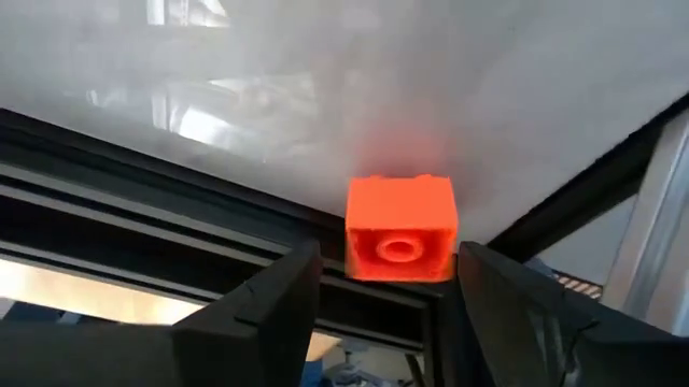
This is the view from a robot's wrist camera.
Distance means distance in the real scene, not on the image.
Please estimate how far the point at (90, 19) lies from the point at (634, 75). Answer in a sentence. In the real scene, the point at (90, 19) and the point at (634, 75) are separated by 13.4 cm, point to point.
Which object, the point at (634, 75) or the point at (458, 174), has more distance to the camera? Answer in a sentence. Between the point at (634, 75) and the point at (458, 174), the greater distance from the camera belongs to the point at (458, 174).
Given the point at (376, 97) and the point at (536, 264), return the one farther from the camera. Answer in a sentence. Between the point at (376, 97) and the point at (536, 264), the object deeper in the scene is the point at (536, 264).
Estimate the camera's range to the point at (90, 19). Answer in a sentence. The depth of the point at (90, 19) is 8.3 cm.
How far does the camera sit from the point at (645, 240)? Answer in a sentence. In this image, the depth of the point at (645, 240) is roughly 9.3 cm.
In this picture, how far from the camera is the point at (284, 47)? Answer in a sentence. Relative to the camera, the point at (284, 47) sits at a depth of 8.6 cm.
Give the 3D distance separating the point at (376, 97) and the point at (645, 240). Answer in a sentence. Measured in 3D, the distance from the point at (376, 97) to the point at (645, 240) is 8.3 cm.
